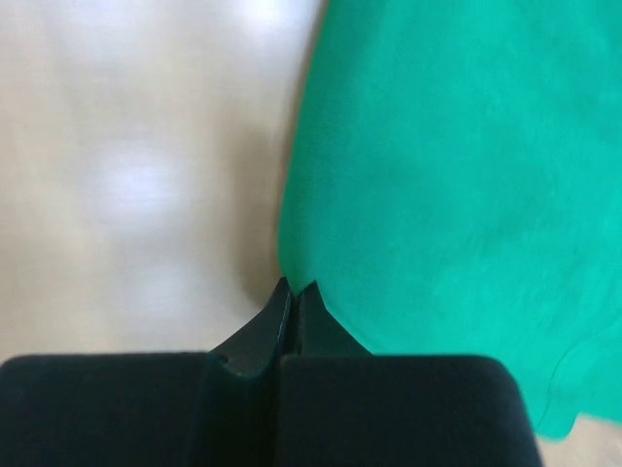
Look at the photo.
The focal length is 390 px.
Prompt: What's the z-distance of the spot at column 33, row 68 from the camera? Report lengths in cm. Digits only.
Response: 12.7

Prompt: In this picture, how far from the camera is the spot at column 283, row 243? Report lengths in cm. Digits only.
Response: 16.1

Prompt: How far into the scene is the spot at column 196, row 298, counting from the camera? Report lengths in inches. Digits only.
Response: 6.5

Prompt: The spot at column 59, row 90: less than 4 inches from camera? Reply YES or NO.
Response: NO.

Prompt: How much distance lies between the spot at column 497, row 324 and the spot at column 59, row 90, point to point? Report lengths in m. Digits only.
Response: 0.205

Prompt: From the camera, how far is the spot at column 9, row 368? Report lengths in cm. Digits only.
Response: 3.4

